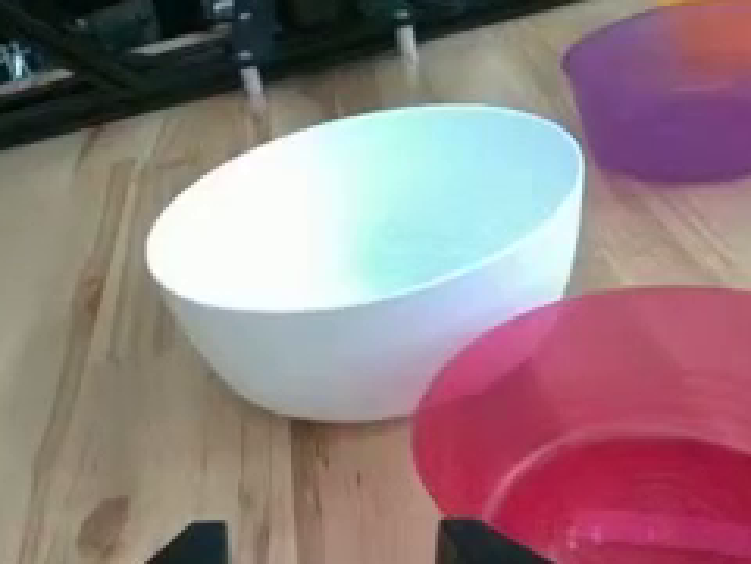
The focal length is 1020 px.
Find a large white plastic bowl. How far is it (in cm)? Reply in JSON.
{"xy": [380, 230], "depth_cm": 42.9}
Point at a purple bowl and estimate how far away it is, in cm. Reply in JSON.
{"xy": [702, 79], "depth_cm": 43.3}
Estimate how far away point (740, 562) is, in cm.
26.1
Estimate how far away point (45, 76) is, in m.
0.77
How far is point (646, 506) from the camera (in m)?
0.28
